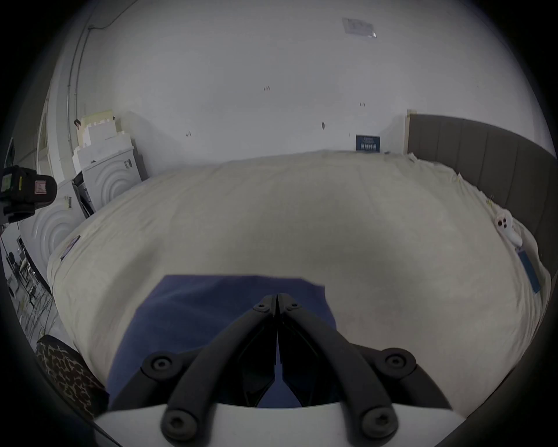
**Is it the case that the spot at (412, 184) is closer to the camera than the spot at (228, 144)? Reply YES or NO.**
YES.

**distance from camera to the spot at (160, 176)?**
The spot at (160, 176) sits about 98.8cm away.

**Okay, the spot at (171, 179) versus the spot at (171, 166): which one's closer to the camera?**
It looks like the spot at (171, 179) is nearer.

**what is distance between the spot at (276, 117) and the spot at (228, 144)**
Around 37.9cm.

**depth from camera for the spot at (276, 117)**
92.2cm, roughly.

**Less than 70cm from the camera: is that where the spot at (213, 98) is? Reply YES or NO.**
NO.

